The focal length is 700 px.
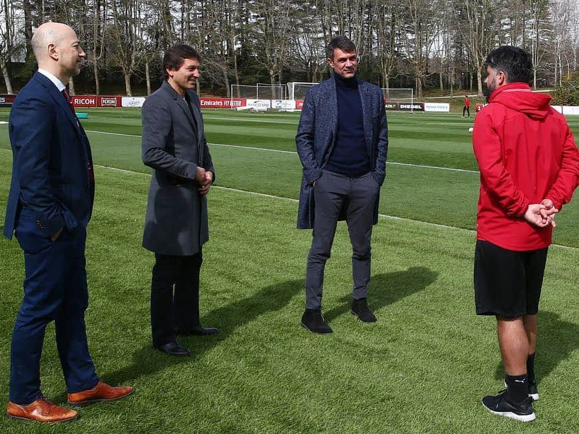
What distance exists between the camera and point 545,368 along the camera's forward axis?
438 centimetres

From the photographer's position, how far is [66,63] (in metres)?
3.37

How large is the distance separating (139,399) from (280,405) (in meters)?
0.78

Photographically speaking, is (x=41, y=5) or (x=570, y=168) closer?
(x=570, y=168)

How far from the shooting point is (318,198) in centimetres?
507

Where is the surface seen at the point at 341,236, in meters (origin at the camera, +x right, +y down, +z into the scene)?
(0.61, 0.22, 8.27)

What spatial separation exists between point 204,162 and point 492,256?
2.00 meters

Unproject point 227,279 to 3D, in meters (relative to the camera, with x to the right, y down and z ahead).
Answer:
(-0.56, 0.57, 6.39)

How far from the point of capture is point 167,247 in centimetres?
443

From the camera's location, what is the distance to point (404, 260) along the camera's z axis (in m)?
7.13

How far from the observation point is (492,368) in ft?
14.4

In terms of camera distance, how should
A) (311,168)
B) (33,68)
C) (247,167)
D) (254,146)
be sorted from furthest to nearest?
(33,68)
(254,146)
(247,167)
(311,168)

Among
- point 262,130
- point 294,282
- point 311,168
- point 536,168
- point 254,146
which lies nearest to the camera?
point 536,168

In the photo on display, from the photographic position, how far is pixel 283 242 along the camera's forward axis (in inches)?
309

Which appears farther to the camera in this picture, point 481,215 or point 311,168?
point 311,168

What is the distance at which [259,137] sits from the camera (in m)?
24.9

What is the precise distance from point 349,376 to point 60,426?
166 cm

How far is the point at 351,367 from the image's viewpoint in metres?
4.38

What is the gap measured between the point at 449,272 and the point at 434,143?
16.7m

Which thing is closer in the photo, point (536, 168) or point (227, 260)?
point (536, 168)

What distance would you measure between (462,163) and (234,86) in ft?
179

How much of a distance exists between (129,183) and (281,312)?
7.42m

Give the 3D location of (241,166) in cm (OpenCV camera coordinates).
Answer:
(-106, -113, 1565)
